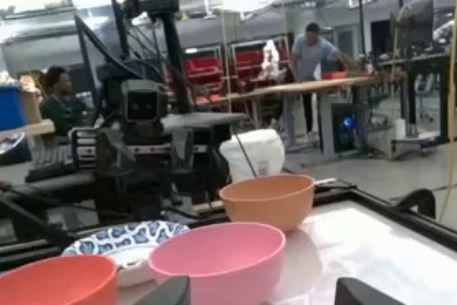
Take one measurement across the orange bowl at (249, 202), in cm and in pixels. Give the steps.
True span ~ 11.7 cm
Edge pixels: (224, 203), (312, 203)
Span in the image = 312 - 224 = 88 px
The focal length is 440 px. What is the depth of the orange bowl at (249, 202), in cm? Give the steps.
Distance = focal length * true span / span in the image = 440 * 11.7 / 88 = 58.5 cm
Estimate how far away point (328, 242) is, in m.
0.551
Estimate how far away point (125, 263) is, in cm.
52.7
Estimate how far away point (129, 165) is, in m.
0.624
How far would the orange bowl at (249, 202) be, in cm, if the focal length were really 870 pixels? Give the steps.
Distance = focal length * true span / span in the image = 870 * 11.7 / 88 = 115.7 cm
